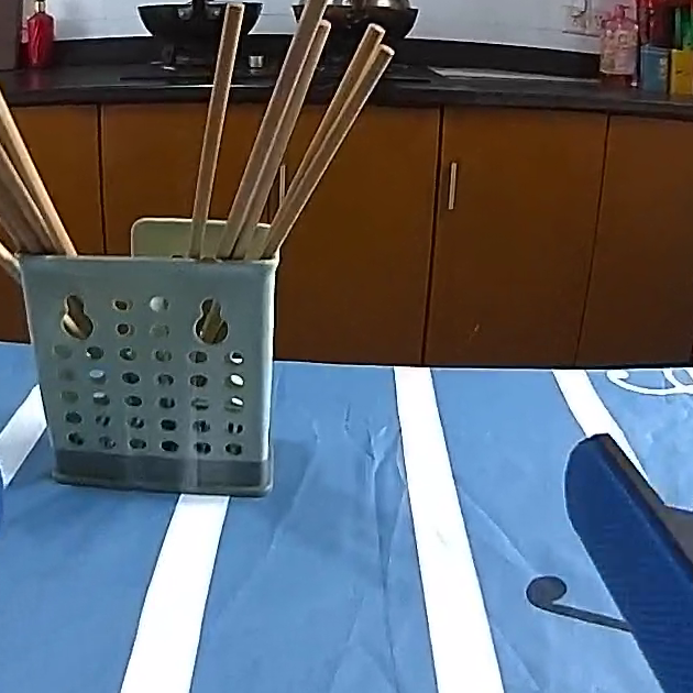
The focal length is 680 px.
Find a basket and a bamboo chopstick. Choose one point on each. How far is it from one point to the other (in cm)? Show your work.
Basket: pixel (155, 348), depth ≈ 34.3 cm
Bamboo chopstick: pixel (9, 263), depth ≈ 34.1 cm
Difference across the image ≈ 9.1 cm
Depth difference = 34.3 - 34.1 = 0.2 cm
Straight-line distance = √(difference across the image² + depth difference²) = √(9.1² + 0.2²) = 9.1 cm
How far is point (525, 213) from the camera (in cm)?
153.5
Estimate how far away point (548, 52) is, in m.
1.958
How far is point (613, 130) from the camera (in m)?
1.472
